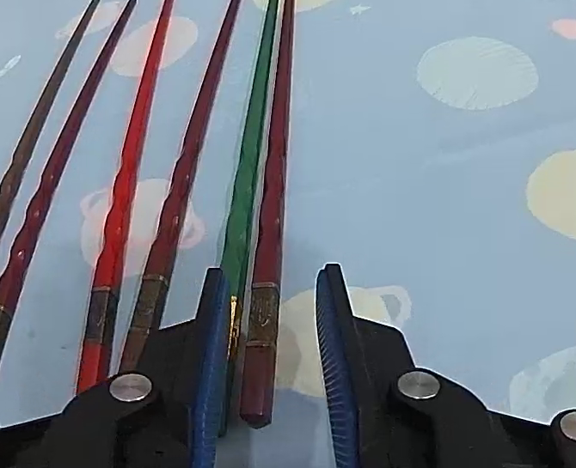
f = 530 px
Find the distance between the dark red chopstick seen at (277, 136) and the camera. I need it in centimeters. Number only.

18.9

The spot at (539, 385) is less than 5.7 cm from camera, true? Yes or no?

no

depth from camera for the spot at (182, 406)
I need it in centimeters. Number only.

7.9

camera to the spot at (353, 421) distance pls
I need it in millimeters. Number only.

78

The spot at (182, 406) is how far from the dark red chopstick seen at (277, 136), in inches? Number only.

5.0

